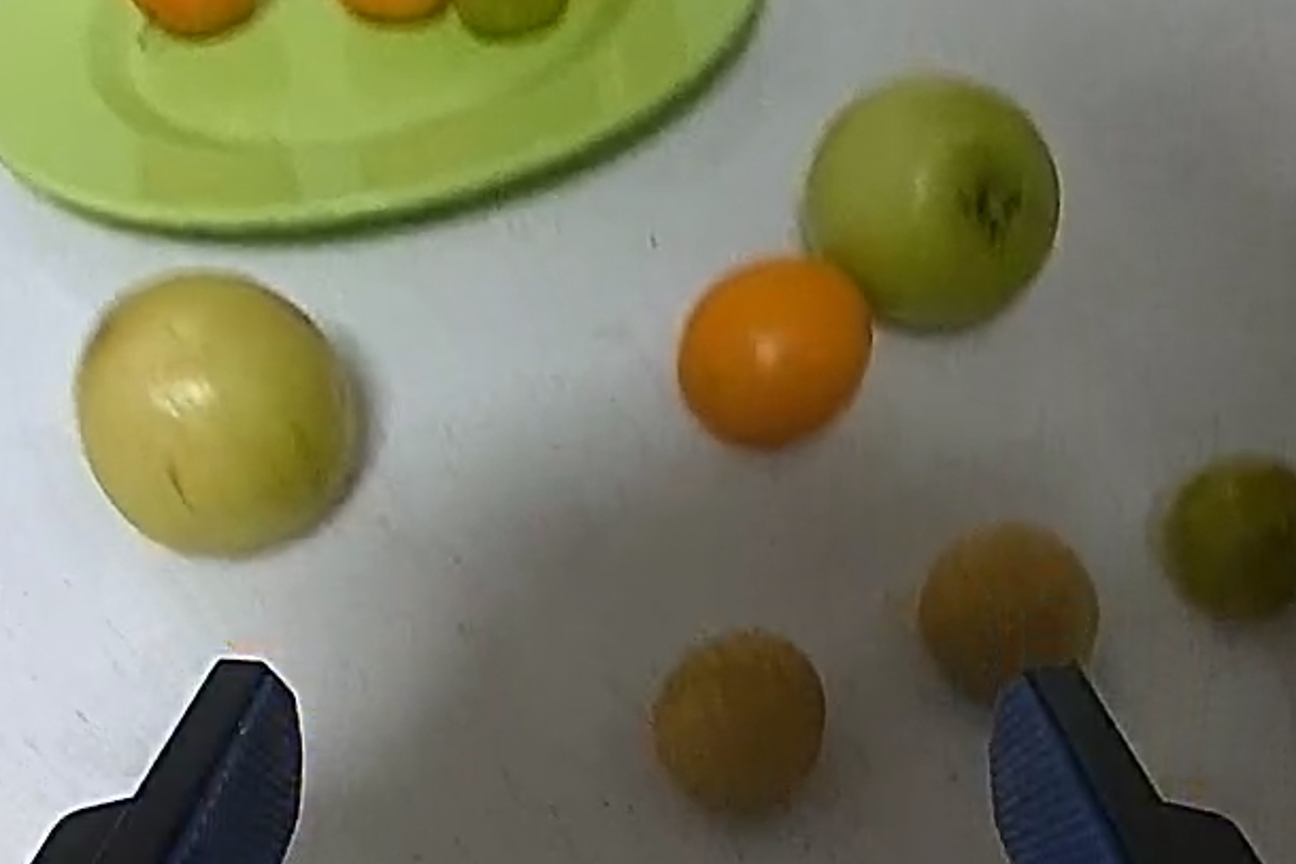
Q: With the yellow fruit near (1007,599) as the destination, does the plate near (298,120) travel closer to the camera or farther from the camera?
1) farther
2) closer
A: 2
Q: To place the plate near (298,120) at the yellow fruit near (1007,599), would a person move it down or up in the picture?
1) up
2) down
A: 2
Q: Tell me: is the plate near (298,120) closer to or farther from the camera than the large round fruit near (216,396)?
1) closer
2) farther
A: 2
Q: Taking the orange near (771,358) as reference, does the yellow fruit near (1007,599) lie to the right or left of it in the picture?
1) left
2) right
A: 2
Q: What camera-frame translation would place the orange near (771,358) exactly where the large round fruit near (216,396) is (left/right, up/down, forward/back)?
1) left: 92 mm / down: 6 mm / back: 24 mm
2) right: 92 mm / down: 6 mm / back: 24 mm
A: 1
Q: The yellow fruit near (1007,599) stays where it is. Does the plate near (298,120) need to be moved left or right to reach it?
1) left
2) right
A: 2
